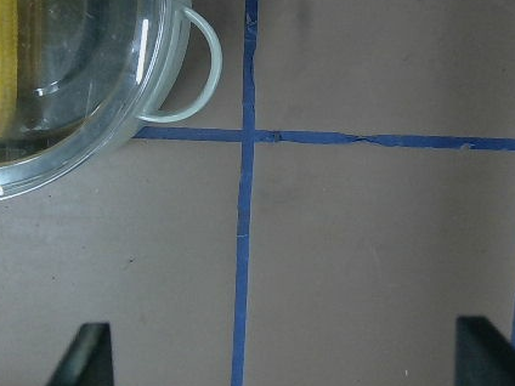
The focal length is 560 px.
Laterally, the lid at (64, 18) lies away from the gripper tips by 5.4in left.
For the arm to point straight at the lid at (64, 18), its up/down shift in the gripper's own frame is 4.3in up.
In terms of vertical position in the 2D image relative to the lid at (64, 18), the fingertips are further down.
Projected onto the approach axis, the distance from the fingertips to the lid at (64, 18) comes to 10.3in.
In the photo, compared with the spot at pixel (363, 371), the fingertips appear higher.
